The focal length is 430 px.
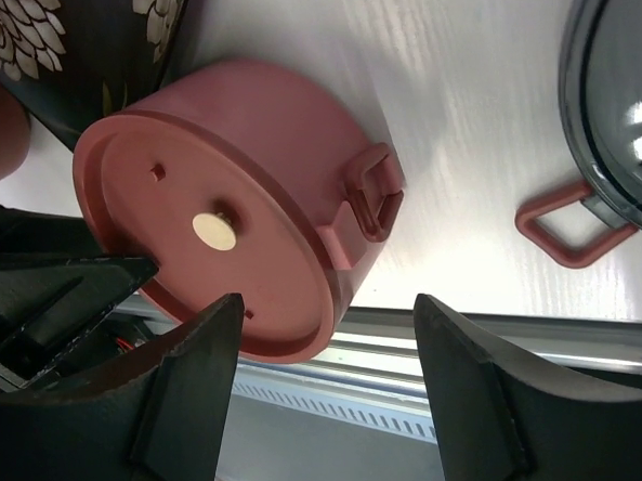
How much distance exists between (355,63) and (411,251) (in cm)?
10.2

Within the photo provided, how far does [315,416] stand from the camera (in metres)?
0.426

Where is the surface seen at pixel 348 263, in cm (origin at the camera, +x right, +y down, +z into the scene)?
(1.1, 0.9, 16.4)

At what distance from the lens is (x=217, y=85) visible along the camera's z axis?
177 mm

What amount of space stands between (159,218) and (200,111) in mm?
71

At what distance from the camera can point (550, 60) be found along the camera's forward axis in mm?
145

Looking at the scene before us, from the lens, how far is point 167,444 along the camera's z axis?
83 mm

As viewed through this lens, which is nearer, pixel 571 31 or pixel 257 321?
pixel 571 31

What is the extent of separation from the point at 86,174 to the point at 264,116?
95 mm

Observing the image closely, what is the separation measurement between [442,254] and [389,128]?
0.073 metres

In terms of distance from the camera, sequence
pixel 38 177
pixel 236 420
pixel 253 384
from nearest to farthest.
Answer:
pixel 38 177 < pixel 253 384 < pixel 236 420

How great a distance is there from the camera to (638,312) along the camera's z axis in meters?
0.189

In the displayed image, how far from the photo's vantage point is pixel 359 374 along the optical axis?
33.7 centimetres

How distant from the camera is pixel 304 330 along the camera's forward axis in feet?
0.696

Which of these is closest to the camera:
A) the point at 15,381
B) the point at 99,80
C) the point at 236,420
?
the point at 15,381

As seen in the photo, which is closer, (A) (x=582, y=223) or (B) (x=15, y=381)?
(A) (x=582, y=223)

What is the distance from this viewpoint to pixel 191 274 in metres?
0.231

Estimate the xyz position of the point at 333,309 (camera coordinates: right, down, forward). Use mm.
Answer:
(6, 29, 180)

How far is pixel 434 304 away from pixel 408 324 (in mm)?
151

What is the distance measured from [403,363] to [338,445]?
204 millimetres

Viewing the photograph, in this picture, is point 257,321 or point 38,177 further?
point 38,177

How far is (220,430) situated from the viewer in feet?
0.402

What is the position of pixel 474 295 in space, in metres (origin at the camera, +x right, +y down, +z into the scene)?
(0.084, 0.030, 0.229)
